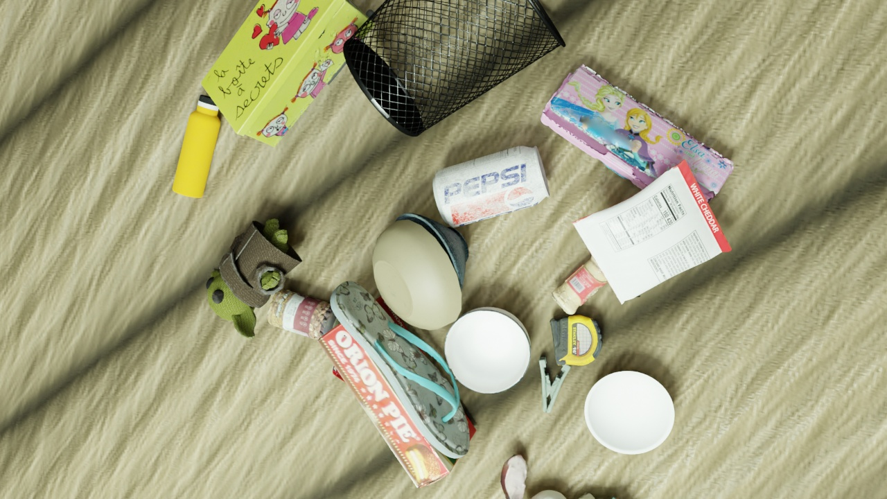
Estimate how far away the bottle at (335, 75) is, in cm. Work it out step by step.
Edges: (371, 9), (330, 83)
Actual size ≈ 11.4 cm
Size in pixels = √((371 - 330)² + (83 - 9)²) = 85 px
Focal length ≈ 640 px
Distance = focal length × actual size / size in pixels = 640 × 11.4 / 85 = 85.8 cm
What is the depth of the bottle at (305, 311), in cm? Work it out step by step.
Edges: (269, 305), (335, 324)
Actual size ≈ 9.8 cm
Size in pixels = √((335 - 269)² + (324 - 305)²) = 69 px
Distance = focal length × actual size / size in pixels = 640 × 9.8 / 69 = 90.9 cm
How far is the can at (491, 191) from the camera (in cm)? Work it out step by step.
Edges: (435, 202), (544, 170)
Actual size ≈ 14.5 cm
Size in pixels = √((544 - 435)² + (202 - 170)²) = 114 px
Distance = focal length × actual size / size in pixels = 640 × 14.5 / 114 = 81.4 cm
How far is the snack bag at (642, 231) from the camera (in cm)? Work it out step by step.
Edges: (597, 265), (709, 206)
Actual size ≈ 15.1 cm
Size in pixels = √((709 - 597)² + (265 - 206)²) = 127 px
Distance = focal length × actual size / size in pixels = 640 × 15.1 / 127 = 76.1 cm
